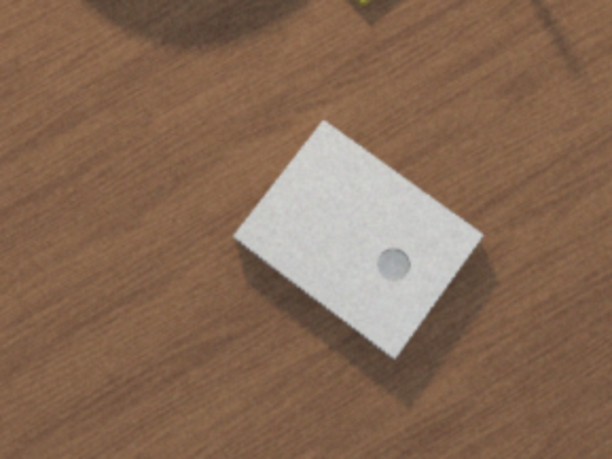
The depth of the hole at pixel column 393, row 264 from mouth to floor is 0.008 meters.
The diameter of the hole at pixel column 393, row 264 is 0.019 meters.
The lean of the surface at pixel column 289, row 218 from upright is 90 degrees.
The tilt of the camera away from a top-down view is 9 degrees.
